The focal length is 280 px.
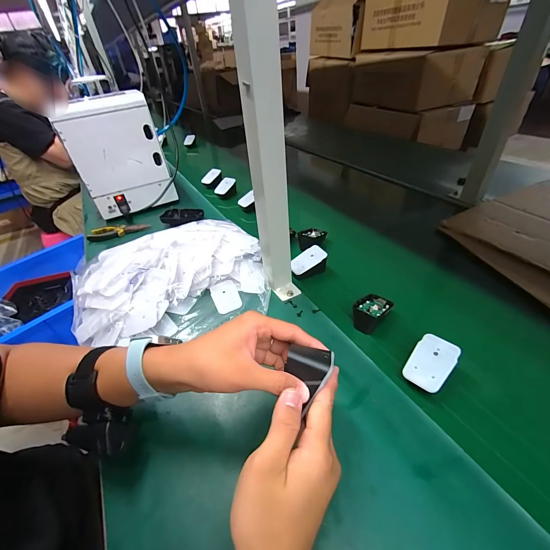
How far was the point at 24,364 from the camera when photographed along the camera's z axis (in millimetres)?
312

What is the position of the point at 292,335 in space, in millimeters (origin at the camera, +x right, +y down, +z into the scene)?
(17, 62, 281)

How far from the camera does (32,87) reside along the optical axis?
1169 mm

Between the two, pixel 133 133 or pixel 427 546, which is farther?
pixel 133 133

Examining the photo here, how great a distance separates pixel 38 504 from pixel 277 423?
0.960ft

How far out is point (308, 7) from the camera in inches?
86.26

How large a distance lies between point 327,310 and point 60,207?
4.560 feet

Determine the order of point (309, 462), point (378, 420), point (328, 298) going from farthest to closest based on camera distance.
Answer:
1. point (328, 298)
2. point (378, 420)
3. point (309, 462)

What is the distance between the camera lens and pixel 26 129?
1.154 m

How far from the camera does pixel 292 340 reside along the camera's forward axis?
0.281 m

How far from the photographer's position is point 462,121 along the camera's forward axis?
145.0 centimetres

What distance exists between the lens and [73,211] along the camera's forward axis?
130.0 centimetres

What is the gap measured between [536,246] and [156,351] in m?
0.661

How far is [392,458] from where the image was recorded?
0.937 feet

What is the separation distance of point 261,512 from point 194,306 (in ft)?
1.173

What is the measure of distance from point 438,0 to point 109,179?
1.366m

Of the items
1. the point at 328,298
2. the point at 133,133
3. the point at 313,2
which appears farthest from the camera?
the point at 313,2

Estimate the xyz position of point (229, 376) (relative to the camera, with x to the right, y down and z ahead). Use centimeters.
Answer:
(-3.9, 8.8, 23.7)

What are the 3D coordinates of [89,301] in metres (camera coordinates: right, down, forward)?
(-0.312, 0.047, 0.468)

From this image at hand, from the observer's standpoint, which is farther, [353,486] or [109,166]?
[109,166]

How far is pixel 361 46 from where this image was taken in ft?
4.990

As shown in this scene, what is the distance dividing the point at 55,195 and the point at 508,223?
1638mm

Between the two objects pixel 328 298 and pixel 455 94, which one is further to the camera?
pixel 455 94
